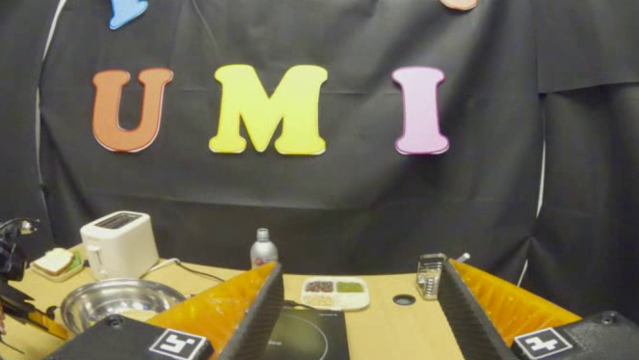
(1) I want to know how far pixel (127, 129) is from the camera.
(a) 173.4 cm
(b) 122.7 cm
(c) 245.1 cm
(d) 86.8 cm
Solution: (d) 86.8 cm
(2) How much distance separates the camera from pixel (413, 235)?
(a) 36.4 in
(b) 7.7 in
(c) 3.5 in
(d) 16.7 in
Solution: (a) 36.4 in
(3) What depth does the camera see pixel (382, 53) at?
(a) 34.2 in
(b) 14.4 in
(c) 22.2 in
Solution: (a) 34.2 in
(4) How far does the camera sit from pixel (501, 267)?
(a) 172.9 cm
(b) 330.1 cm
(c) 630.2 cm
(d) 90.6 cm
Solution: (d) 90.6 cm
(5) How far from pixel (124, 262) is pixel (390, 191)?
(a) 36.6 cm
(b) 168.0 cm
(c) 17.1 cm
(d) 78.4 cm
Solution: (d) 78.4 cm
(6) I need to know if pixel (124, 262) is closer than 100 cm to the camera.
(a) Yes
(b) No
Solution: (a) Yes
